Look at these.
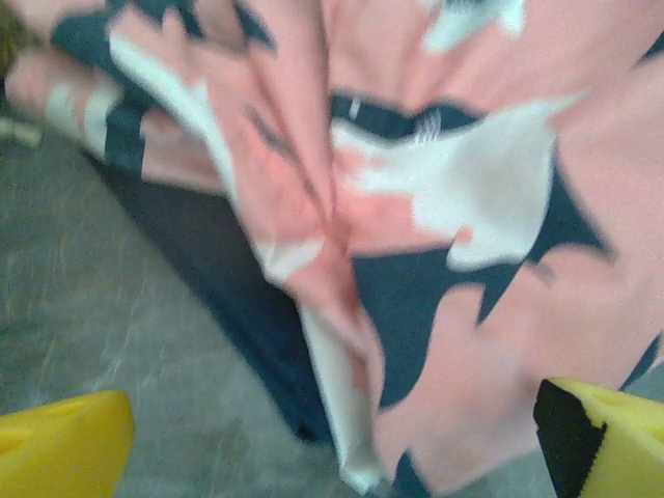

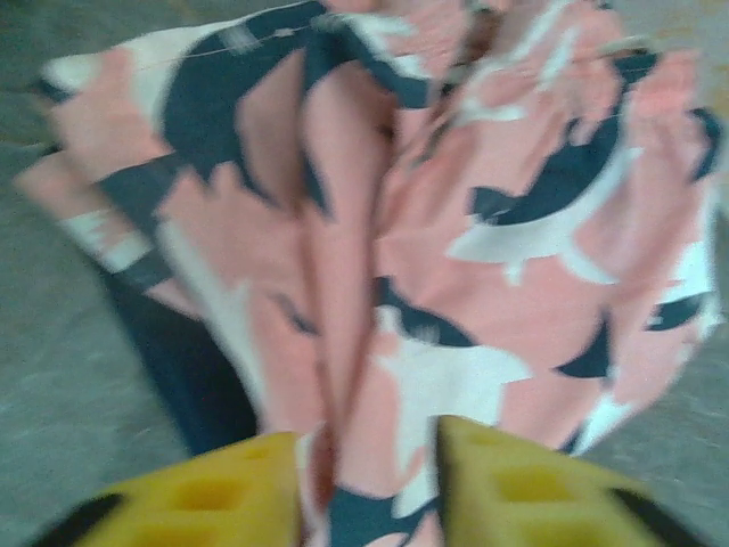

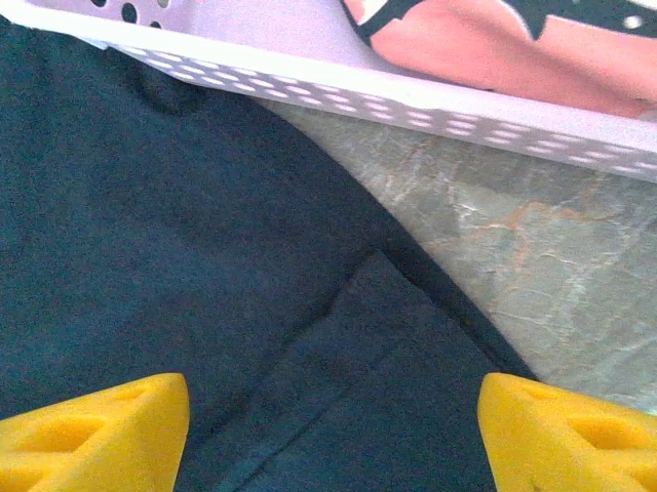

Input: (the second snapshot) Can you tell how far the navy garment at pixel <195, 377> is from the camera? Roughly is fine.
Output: 20 cm
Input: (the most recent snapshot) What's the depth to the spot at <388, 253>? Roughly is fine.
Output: 18 cm
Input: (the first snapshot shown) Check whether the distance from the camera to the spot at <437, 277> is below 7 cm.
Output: no
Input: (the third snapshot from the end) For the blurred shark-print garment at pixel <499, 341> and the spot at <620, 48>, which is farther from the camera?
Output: the spot at <620, 48>
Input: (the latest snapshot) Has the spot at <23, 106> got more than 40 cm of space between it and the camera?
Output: no
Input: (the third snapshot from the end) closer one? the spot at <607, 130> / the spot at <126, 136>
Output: the spot at <607, 130>
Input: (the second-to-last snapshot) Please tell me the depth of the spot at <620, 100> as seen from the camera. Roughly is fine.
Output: 21 cm
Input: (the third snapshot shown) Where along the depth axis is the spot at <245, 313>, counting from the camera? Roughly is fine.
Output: 20 cm
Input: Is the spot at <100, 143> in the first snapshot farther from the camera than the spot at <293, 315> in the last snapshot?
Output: no
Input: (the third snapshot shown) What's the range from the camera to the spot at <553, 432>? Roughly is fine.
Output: 6 cm
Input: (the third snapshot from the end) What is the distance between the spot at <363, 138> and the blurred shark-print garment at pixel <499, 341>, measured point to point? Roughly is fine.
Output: 8 cm
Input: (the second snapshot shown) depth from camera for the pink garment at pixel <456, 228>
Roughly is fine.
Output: 17 cm
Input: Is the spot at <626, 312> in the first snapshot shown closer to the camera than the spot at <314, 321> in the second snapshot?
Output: yes
